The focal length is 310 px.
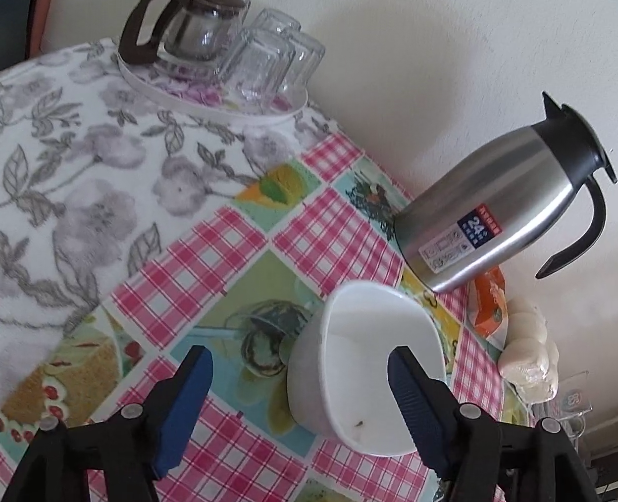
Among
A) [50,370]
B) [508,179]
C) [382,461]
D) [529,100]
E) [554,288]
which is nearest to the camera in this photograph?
[50,370]

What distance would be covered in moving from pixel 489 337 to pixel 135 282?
0.41 metres

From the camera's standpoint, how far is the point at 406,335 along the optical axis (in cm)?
21.3

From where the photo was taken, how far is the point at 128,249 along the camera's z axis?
0.588ft

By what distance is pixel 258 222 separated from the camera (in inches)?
9.91

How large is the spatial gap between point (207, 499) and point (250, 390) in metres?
0.08

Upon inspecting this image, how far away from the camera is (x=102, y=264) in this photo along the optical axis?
0.16m

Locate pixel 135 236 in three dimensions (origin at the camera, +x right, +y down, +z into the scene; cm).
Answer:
(-12.0, -1.2, 18.7)

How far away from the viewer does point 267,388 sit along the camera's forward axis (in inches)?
7.25

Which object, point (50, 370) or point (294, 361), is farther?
point (294, 361)

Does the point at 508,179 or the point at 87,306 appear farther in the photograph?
the point at 508,179

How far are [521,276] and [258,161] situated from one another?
1.556 feet

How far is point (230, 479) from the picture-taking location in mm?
138

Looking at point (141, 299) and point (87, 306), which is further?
point (141, 299)

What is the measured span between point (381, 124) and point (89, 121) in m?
0.39

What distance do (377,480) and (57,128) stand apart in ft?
1.33

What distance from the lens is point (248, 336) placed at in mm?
197

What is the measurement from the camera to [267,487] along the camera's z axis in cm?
14.5

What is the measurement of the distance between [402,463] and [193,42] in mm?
483

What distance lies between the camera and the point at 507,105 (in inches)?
12.90

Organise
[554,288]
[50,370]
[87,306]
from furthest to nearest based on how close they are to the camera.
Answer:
1. [554,288]
2. [87,306]
3. [50,370]

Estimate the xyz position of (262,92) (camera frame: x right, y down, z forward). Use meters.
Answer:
(-0.052, -0.186, 0.317)

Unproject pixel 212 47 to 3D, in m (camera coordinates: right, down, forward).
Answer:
(-0.110, -0.243, 0.288)
